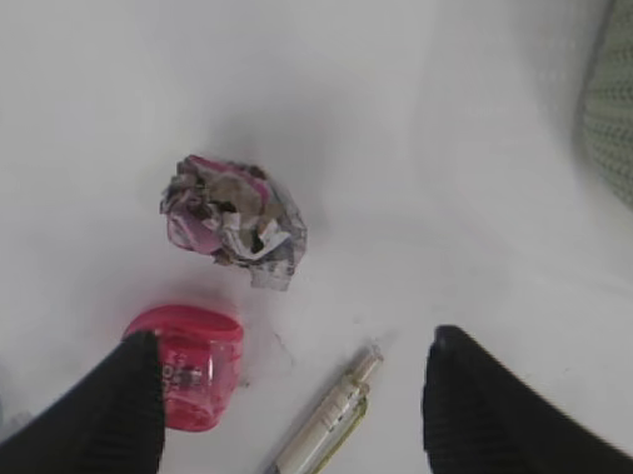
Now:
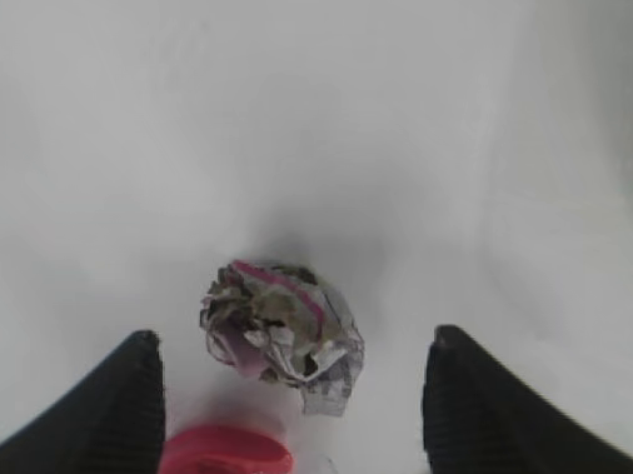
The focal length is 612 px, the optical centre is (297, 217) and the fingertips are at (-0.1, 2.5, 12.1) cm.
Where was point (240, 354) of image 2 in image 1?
[195, 232]
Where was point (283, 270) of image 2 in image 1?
[235, 166]
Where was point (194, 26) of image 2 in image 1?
out of view
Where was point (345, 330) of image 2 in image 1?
[290, 218]
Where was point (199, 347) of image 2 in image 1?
[162, 235]
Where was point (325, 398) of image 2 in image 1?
[272, 275]
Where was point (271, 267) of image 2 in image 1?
[225, 163]
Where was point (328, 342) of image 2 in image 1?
[272, 221]
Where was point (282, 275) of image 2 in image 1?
[233, 168]
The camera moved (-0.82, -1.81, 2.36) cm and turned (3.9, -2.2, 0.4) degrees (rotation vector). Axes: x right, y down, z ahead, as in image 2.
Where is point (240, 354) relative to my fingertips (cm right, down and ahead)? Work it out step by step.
In image 1: (195, 232)
Lens distortion: small
With the camera's turn undone = (195, 232) rotated by (-3.9, 2.2, -0.4) degrees = (219, 274)
Parallax in y = 274 - 354 = -80 px
Pixels from centre = 274 - 217 = 57 px
Depth = (focal length * move down - pixels from centre * move ahead) / parallax = (612 * (-1.81) - 57 * 2.36) / (-80) = (-1107.72 - 134.52) / (-80) = -1242.24 / (-80) = 15.5 cm
Right of the camera = (x - centre x) * depth / focal length = (240 - 297) * 15.5 / 612 = -1.4 cm
Down from the camera = (y - centre y) * depth / focal length = (354 - 217) * 15.5 / 612 = 3.5 cm
Offset = (right, down, depth) - fingertips = (-1.4, 3.5, 15.5) - (-0.1, 2.5, 12.1) = (-1.3, 1.0, 3.4) cm
If I closed now, would that point be between the fingertips? no
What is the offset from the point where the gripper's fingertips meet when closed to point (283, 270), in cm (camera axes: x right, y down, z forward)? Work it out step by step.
In image 1: (235, 166)
Lens distortion: small
With the camera's turn undone = (235, 166) rotated by (-3.9, 2.2, -0.4) degrees = (259, 208)
Parallax in y = 208 - 270 = -62 px
Pixels from centre = 208 - 217 = -9 px
Depth = (focal length * move down - pixels from centre * move ahead) / parallax = (612 * (-1.81) - (-9) * 2.36) / (-62) = (-1107.72 - (-21.24)) / (-62) = -1086.48 / (-62) = 17.5 cm
Right of the camera = (x - centre x) * depth / focal length = (283 - 297) * 17.5 / 612 = -0.4 cm
Down from the camera = (y - centre y) * depth / focal length = (270 - 217) * 17.5 / 612 = 1.5 cm
Offset = (right, down, depth) - fingertips = (-0.4, 1.5, 17.5) - (-0.1, 2.5, 12.1) = (-0.3, -1.0, 5.4) cm
If I closed now, would that point be between the fingertips? no
